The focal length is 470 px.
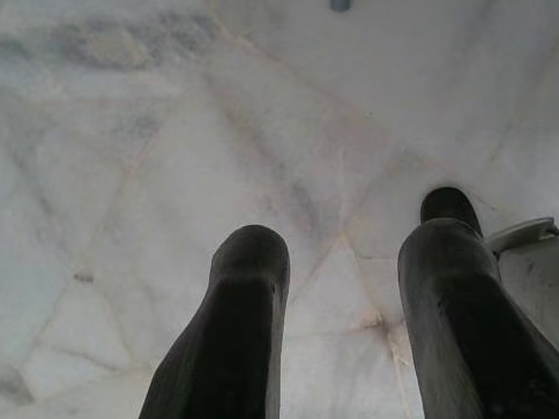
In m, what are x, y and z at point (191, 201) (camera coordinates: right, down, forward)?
(-0.121, -0.011, 0.661)

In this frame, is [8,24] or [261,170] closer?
[261,170]

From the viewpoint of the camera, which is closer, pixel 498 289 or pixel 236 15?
pixel 498 289

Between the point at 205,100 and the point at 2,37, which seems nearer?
the point at 205,100

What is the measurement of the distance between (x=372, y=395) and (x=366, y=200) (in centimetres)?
26.6

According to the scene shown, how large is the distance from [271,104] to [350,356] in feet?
1.16

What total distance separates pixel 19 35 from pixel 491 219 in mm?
702

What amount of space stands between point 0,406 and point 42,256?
26.6 cm

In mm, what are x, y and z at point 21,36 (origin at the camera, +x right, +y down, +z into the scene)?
(-368, -248, 706)

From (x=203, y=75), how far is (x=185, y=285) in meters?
0.29

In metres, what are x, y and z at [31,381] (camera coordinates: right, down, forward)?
(-0.389, 0.271, 0.753)

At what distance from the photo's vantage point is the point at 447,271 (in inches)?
3.05

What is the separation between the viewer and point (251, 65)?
2.057 ft

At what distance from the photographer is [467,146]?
1.879 ft

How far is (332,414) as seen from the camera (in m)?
0.64

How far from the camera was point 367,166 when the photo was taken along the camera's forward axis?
23.67 inches

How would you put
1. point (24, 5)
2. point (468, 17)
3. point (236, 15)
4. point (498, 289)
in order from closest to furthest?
point (498, 289), point (468, 17), point (236, 15), point (24, 5)

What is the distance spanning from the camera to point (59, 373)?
73.9 centimetres

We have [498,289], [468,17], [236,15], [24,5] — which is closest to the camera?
[498,289]

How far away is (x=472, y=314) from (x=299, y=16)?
0.60 meters

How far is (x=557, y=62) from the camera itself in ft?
1.79

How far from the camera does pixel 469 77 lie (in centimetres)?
56.7

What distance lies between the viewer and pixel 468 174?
1.884ft
